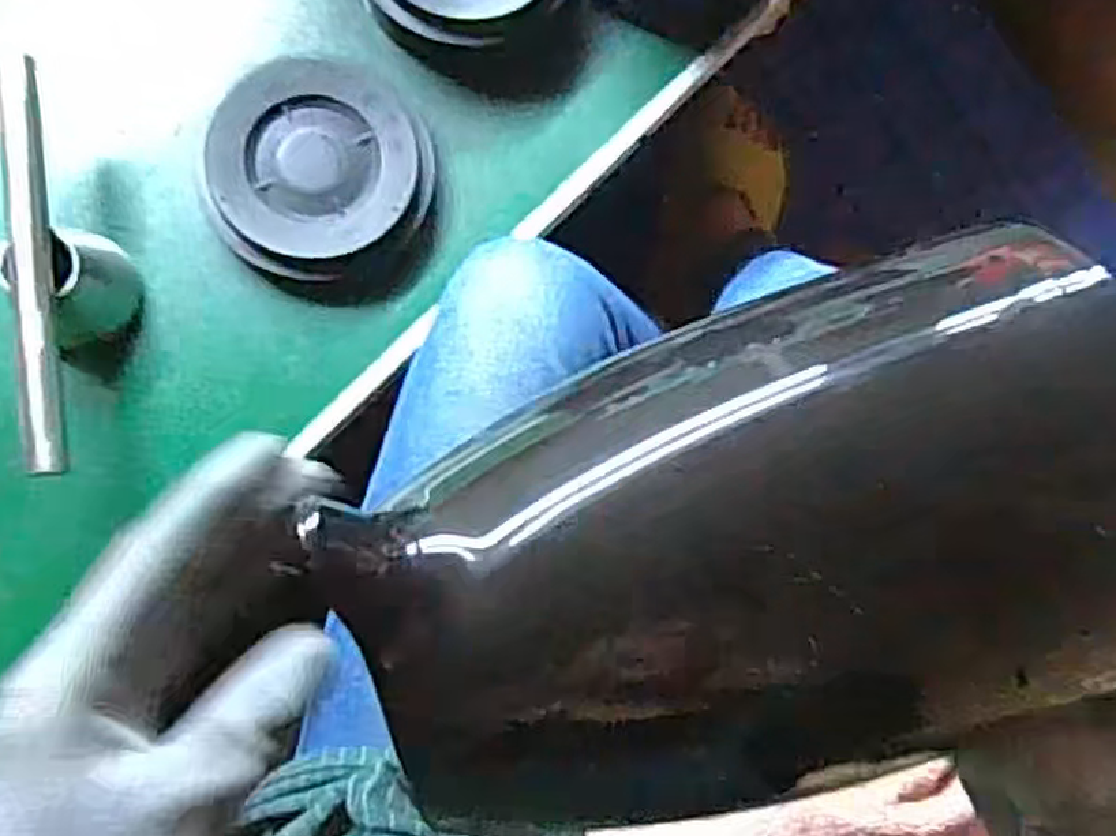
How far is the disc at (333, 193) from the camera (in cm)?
55.8
